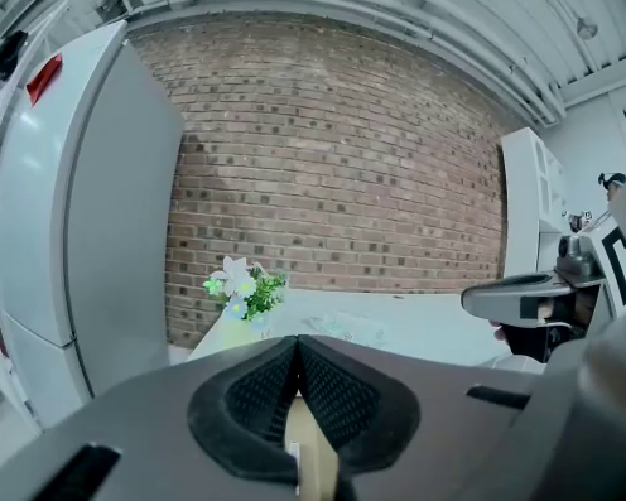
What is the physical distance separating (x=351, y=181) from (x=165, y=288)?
1038 mm

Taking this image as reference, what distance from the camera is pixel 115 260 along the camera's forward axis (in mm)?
391

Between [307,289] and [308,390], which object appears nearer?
[308,390]

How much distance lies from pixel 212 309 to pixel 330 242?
64.2cm

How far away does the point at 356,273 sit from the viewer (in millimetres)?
924

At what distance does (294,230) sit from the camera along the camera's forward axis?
2.785 feet

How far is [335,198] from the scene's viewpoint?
87.4 cm

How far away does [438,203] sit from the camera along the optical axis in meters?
1.00

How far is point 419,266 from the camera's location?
3.271 ft

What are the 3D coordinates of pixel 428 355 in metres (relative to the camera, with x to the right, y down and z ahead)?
(0.274, 0.243, 0.386)

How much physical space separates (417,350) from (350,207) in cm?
65.9

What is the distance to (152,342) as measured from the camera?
596mm

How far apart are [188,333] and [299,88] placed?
1.37 metres

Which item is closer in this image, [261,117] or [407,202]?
[261,117]

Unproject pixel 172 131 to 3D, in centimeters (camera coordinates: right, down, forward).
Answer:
(-55.6, -48.5, 56.8)

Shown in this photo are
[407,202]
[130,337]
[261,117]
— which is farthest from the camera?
[407,202]

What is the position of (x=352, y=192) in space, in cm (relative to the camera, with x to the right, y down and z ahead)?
(19.3, -27.7, 88.9)

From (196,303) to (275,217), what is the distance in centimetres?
55.9

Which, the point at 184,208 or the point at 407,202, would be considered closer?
the point at 184,208

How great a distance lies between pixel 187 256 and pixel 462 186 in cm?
160.8

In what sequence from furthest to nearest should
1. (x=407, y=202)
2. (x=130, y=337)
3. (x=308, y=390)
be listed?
(x=407, y=202) → (x=130, y=337) → (x=308, y=390)

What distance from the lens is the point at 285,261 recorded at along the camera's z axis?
2.797 ft

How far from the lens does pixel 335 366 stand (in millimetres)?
77
